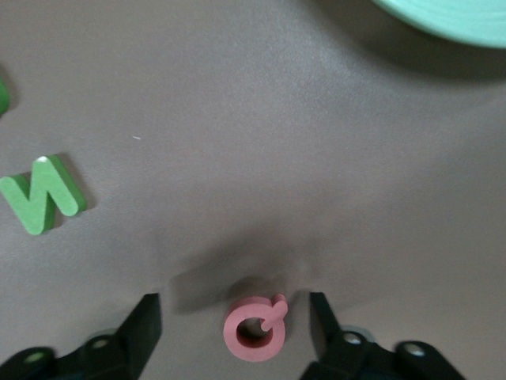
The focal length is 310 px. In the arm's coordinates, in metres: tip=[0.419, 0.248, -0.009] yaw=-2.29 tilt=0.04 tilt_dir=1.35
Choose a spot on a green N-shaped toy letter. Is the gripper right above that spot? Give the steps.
Green N-shaped toy letter: at (53, 189)
Going straight down, the gripper lands at: (234, 302)
Error right in the image ≈ -0.085 m
Error up in the image ≈ 0.064 m
Image right, in the arm's axes = (cos(yaw), sin(yaw)) = (cos(-2.29), sin(-2.29)) = (-0.659, -0.752)
Image up, in the arm's axes = (-sin(yaw), cos(yaw)) = (0.752, -0.659)
Move = error right × image right + error up × image up = -0.085 × (-0.659, -0.752) + 0.064 × (0.752, -0.659) = (0.104, 0.022) m
Target = tip + move = (0.419, 0.248) + (0.104, 0.022) = (0.523, 0.270) m
Distance to move = √(0.104² + 0.022²) = 0.106 m
Lined up (within 0.02 m)? 0.106 ≥ 0.02, so no
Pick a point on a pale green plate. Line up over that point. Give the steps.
Pale green plate: at (468, 21)
Going straight down, the gripper lands at: (234, 302)
Error right in the image ≈ 0.097 m
Error up in the image ≈ 0.129 m
Image right, in the arm's axes = (cos(yaw), sin(yaw)) = (cos(-2.29), sin(-2.29)) = (-0.659, -0.752)
Image up, in the arm's axes = (-sin(yaw), cos(yaw)) = (0.752, -0.659)
Move = error right × image right + error up × image up = 0.097 × (-0.659, -0.752) + 0.129 × (0.752, -0.659) = (0.033, -0.158) m
Target = tip + move = (0.419, 0.248) + (0.033, -0.158) = (0.452, 0.090) m
Distance to move = √(0.033² + (-0.158)²) = 0.161 m
Lined up before moving (within 0.02 m)? 0.161 ≥ 0.02, so no
